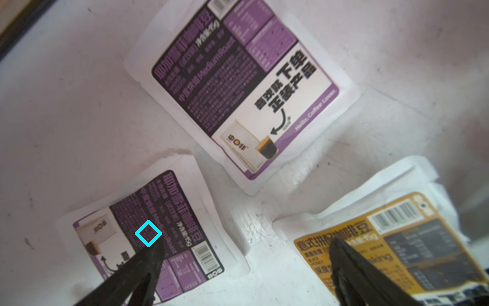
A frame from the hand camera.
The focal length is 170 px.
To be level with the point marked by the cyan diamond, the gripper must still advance 2.3 centimeters.
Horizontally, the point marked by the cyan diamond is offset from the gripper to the left.
